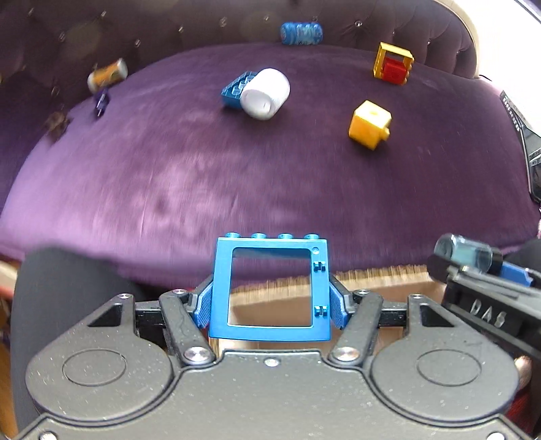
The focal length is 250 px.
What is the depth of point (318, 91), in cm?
33.7
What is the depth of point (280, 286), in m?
0.21
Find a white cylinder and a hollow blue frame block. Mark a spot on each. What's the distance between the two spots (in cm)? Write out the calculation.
White cylinder: pixel (263, 95), depth ≈ 27.0 cm
Hollow blue frame block: pixel (230, 246), depth ≈ 13.3 cm
Gap across the image ≈ 16.0 cm
Depth gap = 27.0 − 13.3 = 13.7 cm
Total distance = √(gap across the image² + depth gap²) = √(16.0² + 13.7²) = 21.1 cm
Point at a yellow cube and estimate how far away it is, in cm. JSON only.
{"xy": [371, 121], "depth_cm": 25.3}
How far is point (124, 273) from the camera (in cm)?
22.3
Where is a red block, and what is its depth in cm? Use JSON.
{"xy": [395, 72], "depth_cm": 34.5}
